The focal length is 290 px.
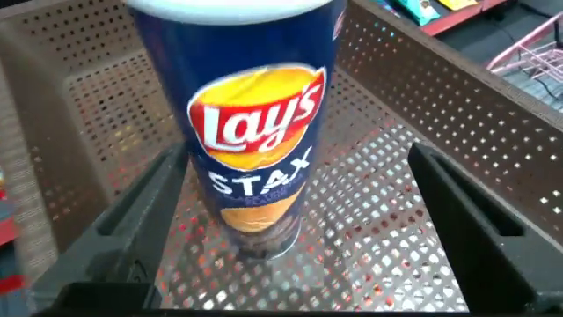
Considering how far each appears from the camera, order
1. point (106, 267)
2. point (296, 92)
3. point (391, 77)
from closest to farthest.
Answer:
point (106, 267) < point (296, 92) < point (391, 77)

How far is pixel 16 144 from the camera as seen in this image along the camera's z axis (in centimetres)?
19.9

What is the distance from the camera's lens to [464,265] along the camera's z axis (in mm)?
88

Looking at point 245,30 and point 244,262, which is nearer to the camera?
point 245,30

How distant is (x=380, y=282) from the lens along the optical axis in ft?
0.761

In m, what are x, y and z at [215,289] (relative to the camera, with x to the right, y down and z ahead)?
(-0.051, 0.104, 0.227)

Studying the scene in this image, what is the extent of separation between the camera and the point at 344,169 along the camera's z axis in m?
0.291

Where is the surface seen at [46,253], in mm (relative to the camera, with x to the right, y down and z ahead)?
(-133, 54, 162)

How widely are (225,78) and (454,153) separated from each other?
11.50 inches

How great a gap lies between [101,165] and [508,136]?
38.0cm

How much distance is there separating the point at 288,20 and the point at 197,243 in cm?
21.6

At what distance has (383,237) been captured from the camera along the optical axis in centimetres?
25.3

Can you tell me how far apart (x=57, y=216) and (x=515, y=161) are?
0.363 meters

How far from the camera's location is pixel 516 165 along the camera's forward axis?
0.841 feet

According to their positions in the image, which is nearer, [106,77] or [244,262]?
[244,262]

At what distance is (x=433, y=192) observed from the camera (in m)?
0.105

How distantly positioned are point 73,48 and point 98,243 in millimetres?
349

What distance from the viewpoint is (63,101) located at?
316mm

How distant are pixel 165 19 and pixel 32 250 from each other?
0.552 feet

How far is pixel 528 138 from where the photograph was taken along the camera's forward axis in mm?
241

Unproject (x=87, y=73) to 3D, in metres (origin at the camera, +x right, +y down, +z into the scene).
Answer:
(-0.232, -0.102, 0.341)

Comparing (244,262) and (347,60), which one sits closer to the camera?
(244,262)

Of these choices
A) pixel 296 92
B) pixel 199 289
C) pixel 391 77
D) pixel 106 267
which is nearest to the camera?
pixel 106 267
